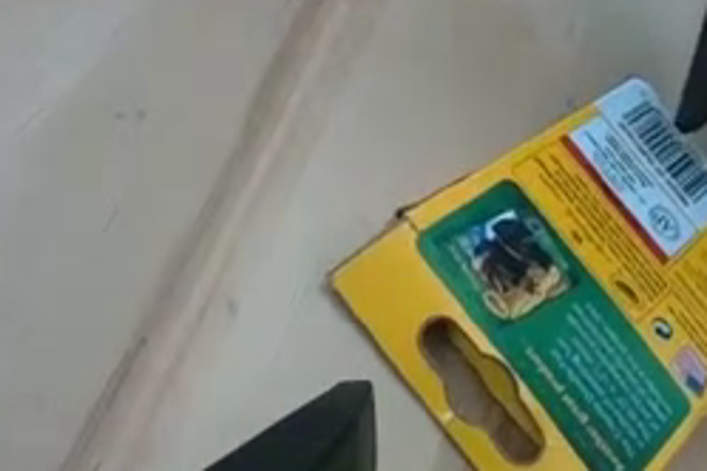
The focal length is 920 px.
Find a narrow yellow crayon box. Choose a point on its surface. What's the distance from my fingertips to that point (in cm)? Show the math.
Where the fingertips would meet: pixel (559, 413), depth ≈ 11.0 cm
Narrow yellow crayon box: pixel (594, 270), depth ≈ 19.6 cm
Ahead = object depth - fingertip depth = 19.6 - 11.0 = 8.6 cm
Right of the fingertips ≈ 1.6 cm
Down from the fingertips ≈ -1.5 cm
Straight-line distance = √(ahead² + right² + down²) = √(8.6² + 1.6² + (-1.5)²) = 8.9 cm
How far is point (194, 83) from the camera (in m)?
0.18
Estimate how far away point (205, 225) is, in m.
0.16
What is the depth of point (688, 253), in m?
0.22
